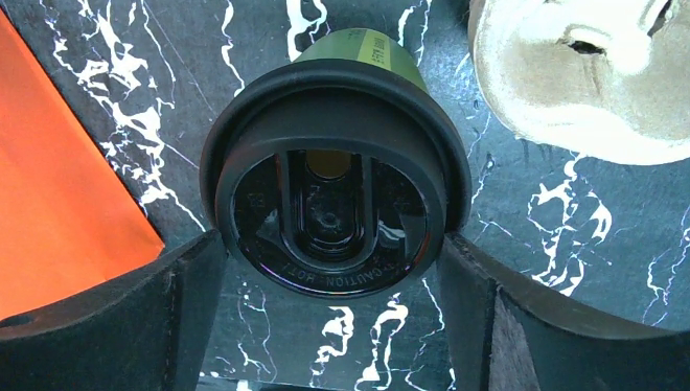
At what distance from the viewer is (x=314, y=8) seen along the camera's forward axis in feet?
0.722

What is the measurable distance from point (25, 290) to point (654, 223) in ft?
1.123

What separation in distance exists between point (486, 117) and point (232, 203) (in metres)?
0.160

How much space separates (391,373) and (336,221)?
27.1cm

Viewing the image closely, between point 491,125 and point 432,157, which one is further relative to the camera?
point 491,125

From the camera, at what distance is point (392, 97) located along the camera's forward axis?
12.7 cm

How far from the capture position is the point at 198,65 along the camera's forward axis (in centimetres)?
24.2

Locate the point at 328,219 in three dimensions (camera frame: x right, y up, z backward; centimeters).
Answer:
(-0.5, -0.7, -14.3)

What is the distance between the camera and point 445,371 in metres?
0.364

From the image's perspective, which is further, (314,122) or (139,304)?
(314,122)

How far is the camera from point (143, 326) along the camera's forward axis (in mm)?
91

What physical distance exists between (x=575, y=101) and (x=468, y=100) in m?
0.075

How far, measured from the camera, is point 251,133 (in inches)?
4.98

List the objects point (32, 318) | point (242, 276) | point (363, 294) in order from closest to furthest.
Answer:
point (32, 318), point (363, 294), point (242, 276)

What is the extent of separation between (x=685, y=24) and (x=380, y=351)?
286 millimetres

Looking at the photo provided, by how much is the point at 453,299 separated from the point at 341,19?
0.154 m

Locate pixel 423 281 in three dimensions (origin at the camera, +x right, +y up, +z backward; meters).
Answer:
(0.054, -0.059, -0.313)

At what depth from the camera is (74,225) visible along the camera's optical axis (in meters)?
0.247

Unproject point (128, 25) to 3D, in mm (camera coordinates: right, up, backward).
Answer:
(-113, 88, -234)

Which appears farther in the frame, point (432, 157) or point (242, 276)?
point (242, 276)

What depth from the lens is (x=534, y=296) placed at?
89mm

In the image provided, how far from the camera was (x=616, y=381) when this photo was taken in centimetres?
5.2

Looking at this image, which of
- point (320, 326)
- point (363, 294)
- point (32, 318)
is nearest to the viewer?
point (32, 318)
